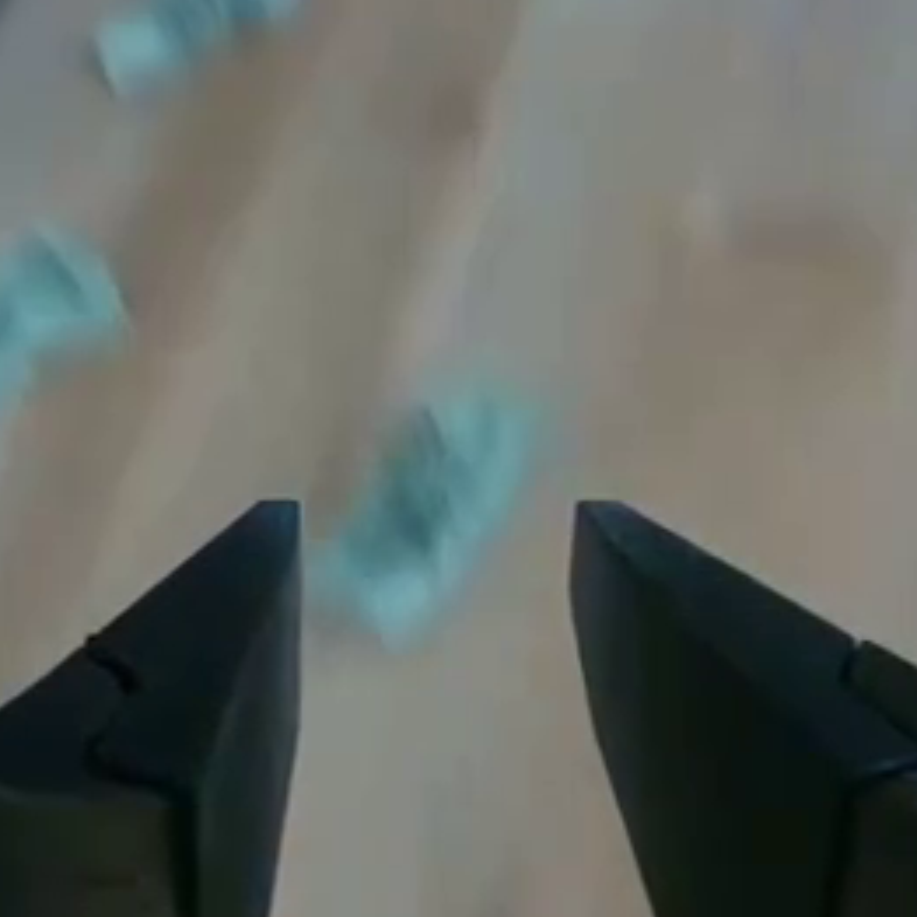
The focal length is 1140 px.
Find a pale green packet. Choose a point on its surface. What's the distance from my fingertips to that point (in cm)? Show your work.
Where the fingertips would meet: at (464, 562), depth ≈ 10.9 cm
Pale green packet: at (435, 509), depth ≈ 20.3 cm
Ahead = object depth − fingertip depth = 20.3 − 10.9 = 9.4 cm
Right of the fingertips ≈ 0.4 cm
Down from the fingertips ≈ 0.7 cm
Straight-line distance = √(ahead² + right² + down²) = √(9.4² + 0.4² + 0.7²) = 9.4 cm
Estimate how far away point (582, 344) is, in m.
0.220
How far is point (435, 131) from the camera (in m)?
0.253
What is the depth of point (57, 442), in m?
0.230
